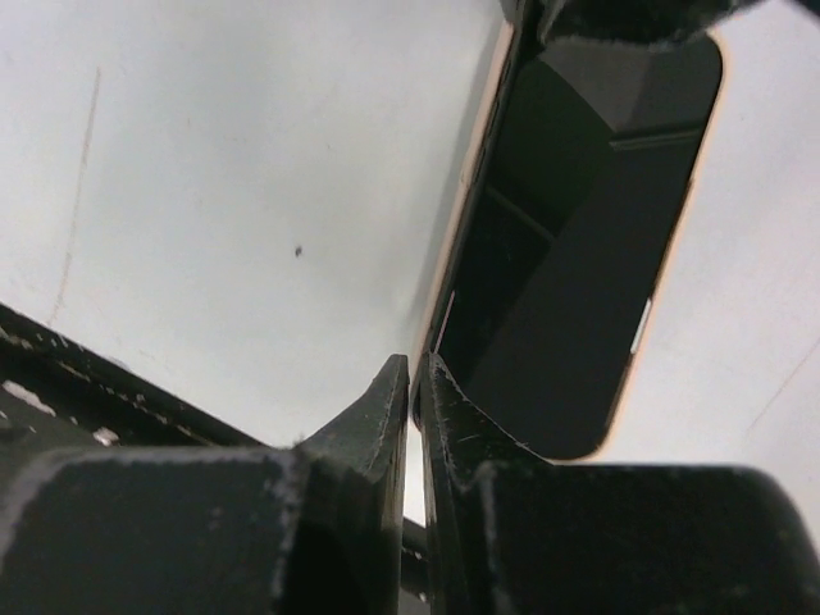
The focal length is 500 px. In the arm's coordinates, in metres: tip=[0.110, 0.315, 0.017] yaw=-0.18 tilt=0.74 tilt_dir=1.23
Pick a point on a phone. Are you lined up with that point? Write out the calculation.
Phone: at (583, 218)
Going straight down, the gripper lands at: (397, 337)
Error right in the image ~ 0.061 m
Error up in the image ~ 0.040 m
Image right, in the arm's axes = (cos(yaw), sin(yaw)) = (cos(-0.18), sin(-0.18)) = (0.984, -0.179)
Image up, in the arm's axes = (-sin(yaw), cos(yaw)) = (0.179, 0.984)
Move = error right * image right + error up * image up = 0.061 * (0.984, -0.179) + 0.040 * (0.179, 0.984) = (0.067, 0.028) m
Target = tip + move = (0.110, 0.315) + (0.067, 0.028) = (0.177, 0.343) m
Distance to move = sqrt(0.067**2 + 0.028**2) = 0.073 m
Lined up (within 0.02 m)? 0.073 >= 0.02, so no
